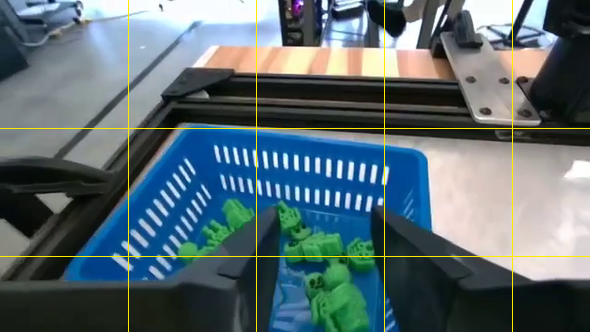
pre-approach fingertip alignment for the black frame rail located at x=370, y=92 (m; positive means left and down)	-0.066, -0.023
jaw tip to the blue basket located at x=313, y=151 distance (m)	0.083
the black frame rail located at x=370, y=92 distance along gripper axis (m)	0.230
